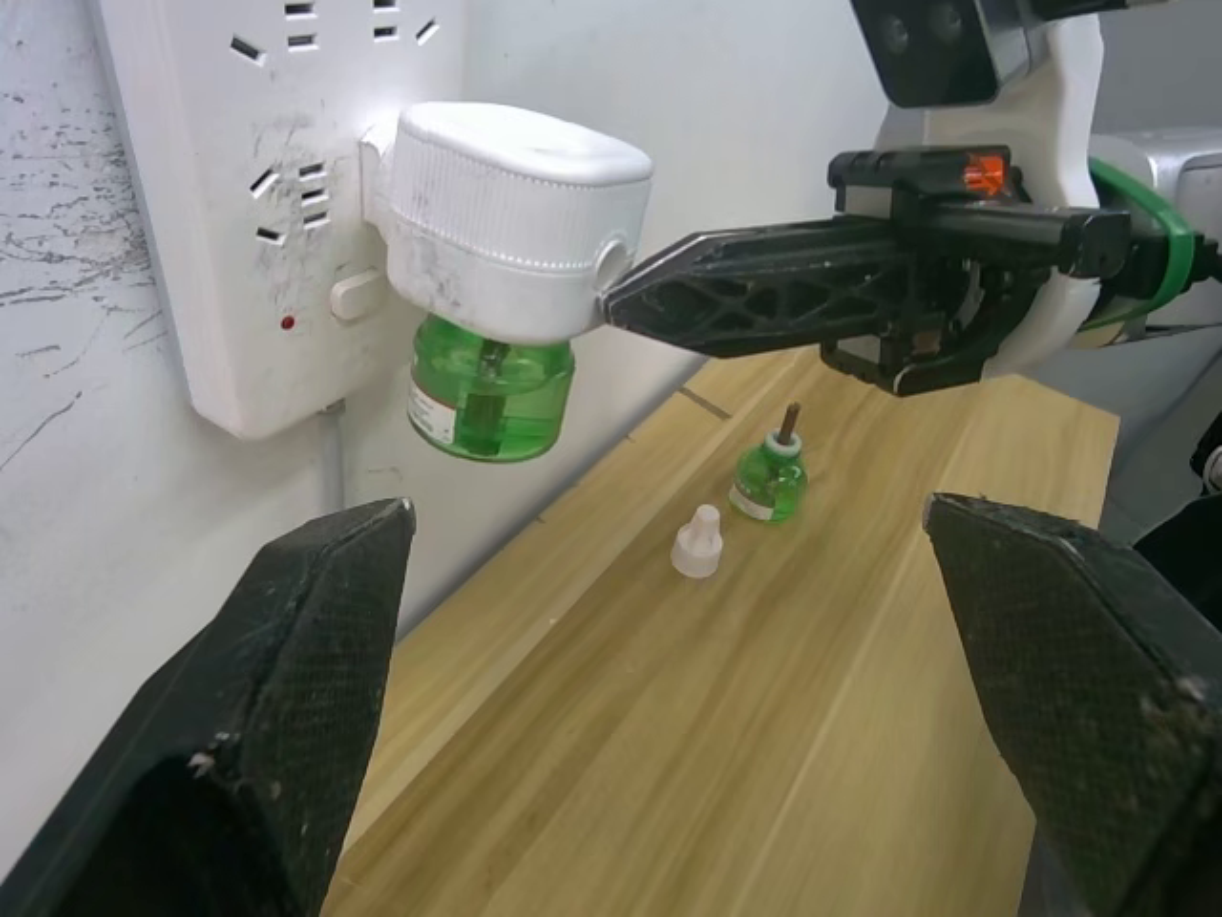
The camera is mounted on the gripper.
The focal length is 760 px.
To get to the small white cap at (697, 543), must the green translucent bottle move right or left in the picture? Right.
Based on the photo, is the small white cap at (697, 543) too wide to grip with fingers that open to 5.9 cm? Nope.
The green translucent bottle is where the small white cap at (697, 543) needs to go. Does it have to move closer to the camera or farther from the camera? Closer.
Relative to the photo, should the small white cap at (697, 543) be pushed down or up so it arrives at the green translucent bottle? Up.
